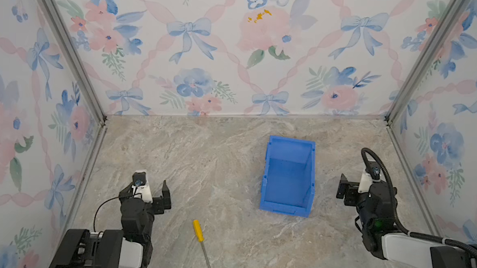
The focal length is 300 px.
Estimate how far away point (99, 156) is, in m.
1.115
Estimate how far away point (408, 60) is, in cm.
105.1
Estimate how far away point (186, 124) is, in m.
1.203
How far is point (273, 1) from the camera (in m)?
0.909
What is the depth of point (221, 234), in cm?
91.9
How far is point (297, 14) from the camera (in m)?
0.936
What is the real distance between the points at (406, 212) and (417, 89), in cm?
45.5
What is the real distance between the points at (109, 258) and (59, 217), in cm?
61.9
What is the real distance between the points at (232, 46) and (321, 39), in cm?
29.6
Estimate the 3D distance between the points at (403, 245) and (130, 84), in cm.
100.0
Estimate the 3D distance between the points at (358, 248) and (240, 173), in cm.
43.3
